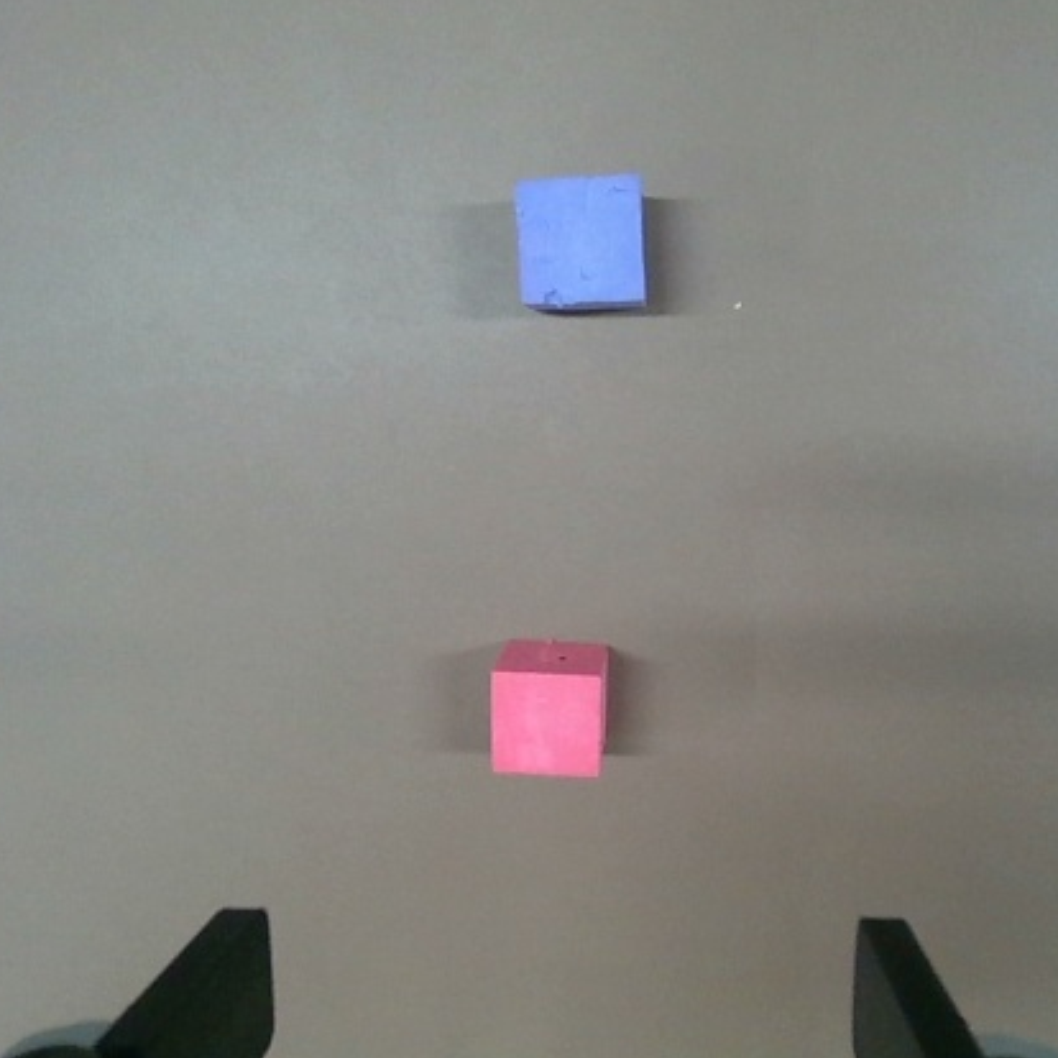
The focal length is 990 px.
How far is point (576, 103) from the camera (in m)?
0.518
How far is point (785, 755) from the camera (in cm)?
59.9
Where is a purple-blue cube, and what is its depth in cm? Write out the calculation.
Position in the image: (581, 244)
Edge pixels: (578, 178), (584, 313)
Size in the image = sqrt((584 - 578)^2 + (313 - 178)^2) = 135 px
Real size ≈ 6.3 cm
Distance = focal length * real size / size in the image = 990 * 6.3 / 135 = 46.2 cm
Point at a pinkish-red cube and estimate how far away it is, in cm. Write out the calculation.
Position in the image: (553, 709)
Edge pixels: (544, 774), (552, 641)
Size in the image = sqrt((552 - 544)^2 + (774 - 641)^2) = 133 px
Real size ≈ 7.7 cm
Distance = focal length * real size / size in the image = 990 * 7.7 / 133 = 57.3 cm
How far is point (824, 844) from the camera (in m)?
0.611
